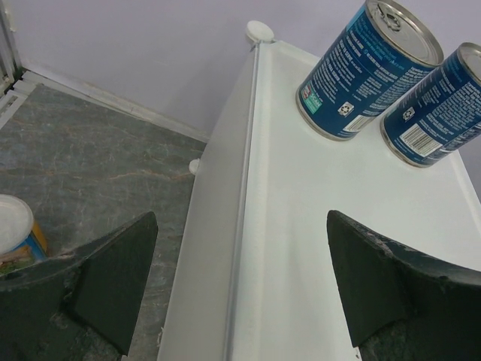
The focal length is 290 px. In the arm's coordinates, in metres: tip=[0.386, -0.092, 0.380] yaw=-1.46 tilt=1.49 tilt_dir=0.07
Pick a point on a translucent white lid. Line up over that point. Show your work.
Translucent white lid: at (16, 213)
Going straight down, the gripper lands at: (146, 325)
Gap right in the image ≈ -0.166 m
Gap up in the image ≈ 0.080 m
Image right, in the arm's axes = (cos(yaw), sin(yaw)) = (cos(-1.46), sin(-1.46)) = (0.111, -0.994)
Image up, in the arm's axes = (-sin(yaw), cos(yaw)) = (0.994, 0.111)
Move = gap right × image right + gap up × image up = -0.166 × (0.111, -0.994) + 0.080 × (0.994, 0.111) = (0.061, 0.174) m
New position = tip + move = (0.386, -0.092) + (0.061, 0.174) = (0.447, 0.082) m
Distance to move = √(0.061² + 0.174²) = 0.184 m
Lined up before moving (within 0.02 m)? 0.184 ≥ 0.02, so no
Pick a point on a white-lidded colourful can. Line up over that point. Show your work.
White-lidded colourful can: at (22, 240)
Going straight down, the gripper lands at: (146, 325)
Gap right in the image ≈ -0.153 m
Gap up in the image ≈ 0.054 m
Image right, in the arm's axes = (cos(yaw), sin(yaw)) = (cos(-1.46), sin(-1.46)) = (0.111, -0.994)
Image up, in the arm's axes = (-sin(yaw), cos(yaw)) = (0.994, 0.111)
Move = gap right × image right + gap up × image up = -0.153 × (0.111, -0.994) + 0.054 × (0.994, 0.111) = (0.037, 0.158) m
New position = tip + move = (0.386, -0.092) + (0.037, 0.158) = (0.423, 0.066) m
Distance to move = √(0.037² + 0.158²) = 0.162 m
Lined up before moving (within 0.02 m)? 0.162 ≥ 0.02, so no
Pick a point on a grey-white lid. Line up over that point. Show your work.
Grey-white lid: at (396, 22)
Going straight down, the gripper lands at: (146, 325)
Gap right in the image ≈ 0.133 m
Gap up in the image ≈ 0.197 m
Image right, in the arm's axes = (cos(yaw), sin(yaw)) = (cos(-1.46), sin(-1.46)) = (0.111, -0.994)
Image up, in the arm's axes = (-sin(yaw), cos(yaw)) = (0.994, 0.111)
Move = gap right × image right + gap up × image up = 0.133 × (0.111, -0.994) + 0.197 × (0.994, 0.111) = (0.211, -0.110) m
New position = tip + move = (0.386, -0.092) + (0.211, -0.110) = (0.597, -0.202) m
Distance to move = √(0.211² + (-0.110)²) = 0.238 m
Lined up before moving (within 0.02 m)? 0.238 ≥ 0.02, so no
